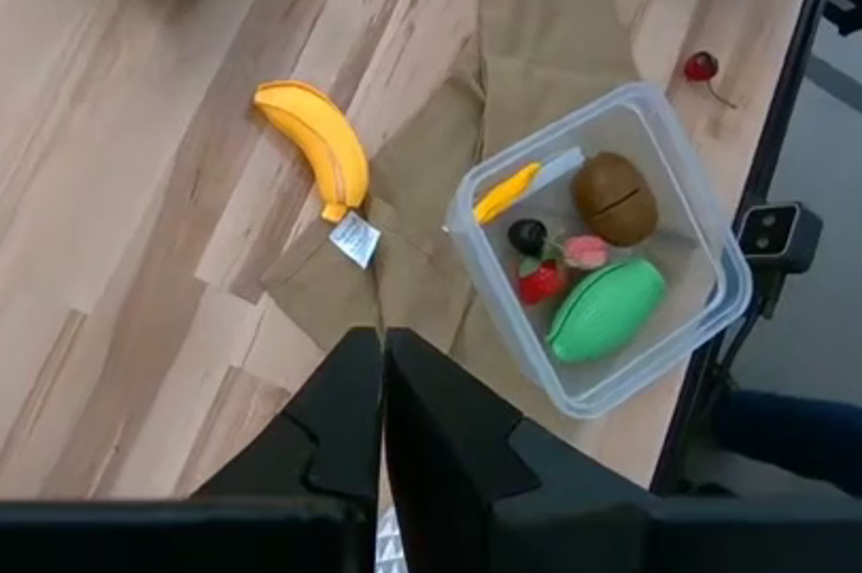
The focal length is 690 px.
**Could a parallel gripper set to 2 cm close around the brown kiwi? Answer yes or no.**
No.

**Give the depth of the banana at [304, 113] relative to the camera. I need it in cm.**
~43 cm.

